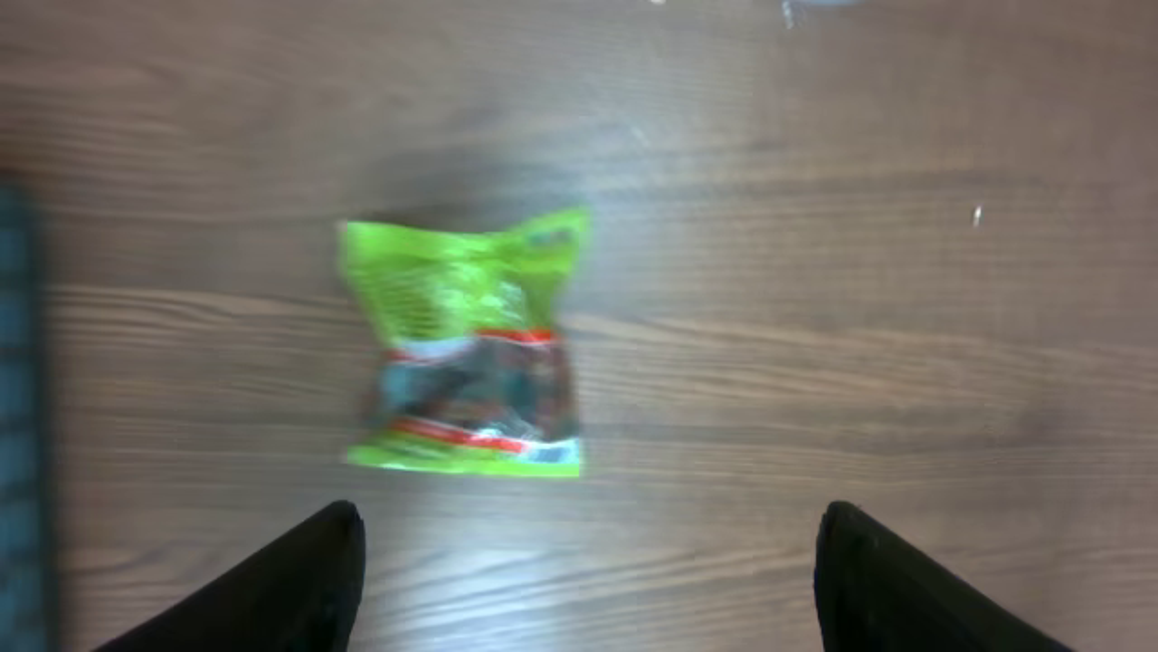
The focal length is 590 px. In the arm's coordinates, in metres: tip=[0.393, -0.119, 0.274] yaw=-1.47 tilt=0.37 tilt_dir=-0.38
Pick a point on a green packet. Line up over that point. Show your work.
Green packet: pixel (456, 290)
Going straight down, the gripper lands at: (504, 332)
Error right in the image ≈ -0.026 m
Error up in the image ≈ 0.024 m
Image right, in the arm's axes = (cos(yaw), sin(yaw)) = (cos(-1.47), sin(-1.47)) = (0.101, -0.995)
Image up, in the arm's axes = (-sin(yaw), cos(yaw)) = (0.995, 0.101)
Move = error right × image right + error up × image up = -0.026 × (0.101, -0.995) + 0.024 × (0.995, 0.101) = (0.021, 0.028) m
Goal = tip + move = (0.393, -0.119) + (0.021, 0.028) = (0.414, -0.091) m
Distance to move = √(0.021² + 0.028²) = 0.035 m
Lined up already (within 0.02 m)? 0.035 ≥ 0.02, so no
